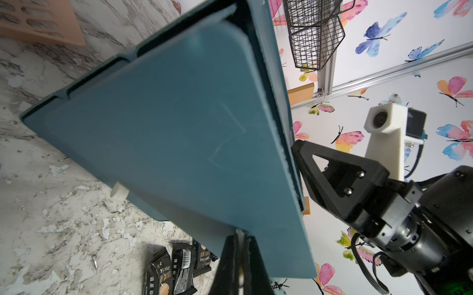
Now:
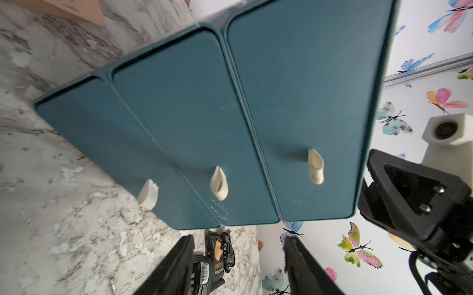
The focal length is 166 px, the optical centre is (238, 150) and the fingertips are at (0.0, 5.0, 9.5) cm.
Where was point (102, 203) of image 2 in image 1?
[86, 194]
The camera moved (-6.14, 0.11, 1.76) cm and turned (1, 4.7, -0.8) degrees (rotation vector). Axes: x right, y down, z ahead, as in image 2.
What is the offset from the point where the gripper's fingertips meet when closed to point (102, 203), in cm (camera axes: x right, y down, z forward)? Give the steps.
Same point in image 1: (86, 194)
Lens distortion: small
With the camera's turn undone = (86, 194) rotated by (-1, -4.7, 0.8) degrees = (57, 199)
Disparity in x = 57 − 102 = -45 px
Pixels from centre = 57 − 238 = -181 px
Depth = (focal length × move right − pixels from centre × move ahead) ÷ disparity = (166 × (-6.14) − (-181) × 1.76) ÷ (-45) = (-1019.24 − (-318.56)) ÷ (-45) = -700.68 ÷ (-45) = 15.6 cm
Right of the camera ≈ -12.8 cm
Down from the camera ≈ 4.7 cm
From the fingertips = (right, down, depth) − fingertips = (-12.8, 4.7, 15.6) − (0.0, 5.0, 9.5) = (-12.8, -0.3, 6.1) cm
Between the fingers? no
